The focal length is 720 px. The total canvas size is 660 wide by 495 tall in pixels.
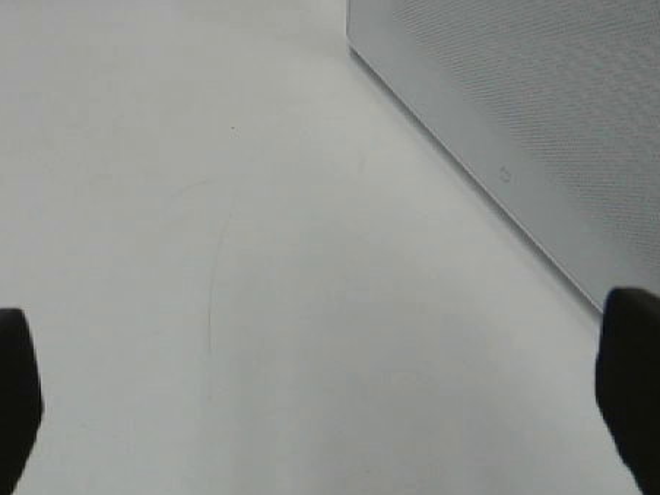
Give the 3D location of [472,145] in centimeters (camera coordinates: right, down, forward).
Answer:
(8.9, -6.4, 45.1)

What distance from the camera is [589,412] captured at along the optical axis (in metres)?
0.380

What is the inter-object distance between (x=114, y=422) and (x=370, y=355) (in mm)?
136

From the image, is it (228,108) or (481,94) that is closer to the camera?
(481,94)

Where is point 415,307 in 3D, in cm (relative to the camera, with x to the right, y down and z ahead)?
(4.9, 3.4, 41.5)

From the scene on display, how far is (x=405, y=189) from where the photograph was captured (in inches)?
18.30

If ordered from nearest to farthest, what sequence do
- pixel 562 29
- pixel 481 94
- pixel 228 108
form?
1. pixel 562 29
2. pixel 481 94
3. pixel 228 108

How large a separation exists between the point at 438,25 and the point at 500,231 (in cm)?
13.1

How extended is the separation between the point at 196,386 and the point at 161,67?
0.259 meters

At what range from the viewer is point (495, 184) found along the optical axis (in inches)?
17.59

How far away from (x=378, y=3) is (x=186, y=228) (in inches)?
7.79

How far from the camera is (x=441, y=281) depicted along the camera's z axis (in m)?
0.425

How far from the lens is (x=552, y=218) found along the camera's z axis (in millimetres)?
409

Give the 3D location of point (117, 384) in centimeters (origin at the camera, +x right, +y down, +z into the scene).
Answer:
(-11.1, 7.1, 38.5)

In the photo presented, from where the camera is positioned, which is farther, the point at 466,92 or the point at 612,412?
the point at 466,92

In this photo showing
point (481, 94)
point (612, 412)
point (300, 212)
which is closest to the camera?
point (612, 412)

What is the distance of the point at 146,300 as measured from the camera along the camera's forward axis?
16.30 inches

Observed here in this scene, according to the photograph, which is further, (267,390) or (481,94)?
(481,94)

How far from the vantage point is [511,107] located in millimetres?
395

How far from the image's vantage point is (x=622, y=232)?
1.181 feet

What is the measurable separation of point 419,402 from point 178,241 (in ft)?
0.560

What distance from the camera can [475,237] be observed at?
1.454ft

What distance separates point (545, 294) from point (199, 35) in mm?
325
